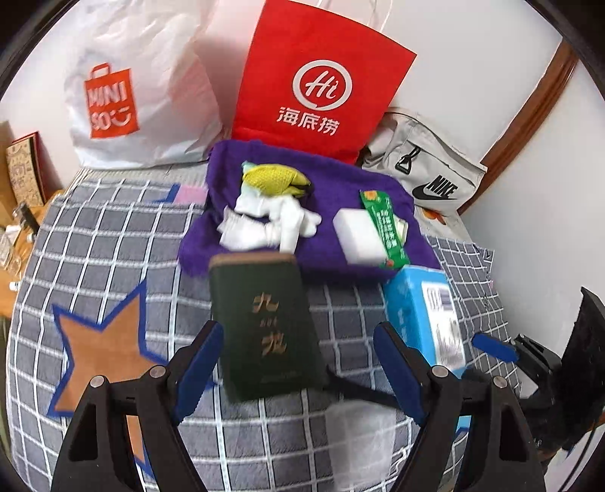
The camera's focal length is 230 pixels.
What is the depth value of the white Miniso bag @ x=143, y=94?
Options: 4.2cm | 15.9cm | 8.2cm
15.9cm
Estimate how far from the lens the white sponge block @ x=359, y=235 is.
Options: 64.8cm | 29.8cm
29.8cm
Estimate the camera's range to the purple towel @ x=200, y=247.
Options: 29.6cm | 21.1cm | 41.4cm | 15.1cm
21.1cm
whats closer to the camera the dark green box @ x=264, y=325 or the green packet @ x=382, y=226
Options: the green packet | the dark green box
the dark green box
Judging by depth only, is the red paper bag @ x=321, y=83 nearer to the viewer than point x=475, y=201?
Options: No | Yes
Yes
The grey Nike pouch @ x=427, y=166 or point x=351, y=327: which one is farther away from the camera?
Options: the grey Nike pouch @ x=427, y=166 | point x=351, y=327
the grey Nike pouch @ x=427, y=166
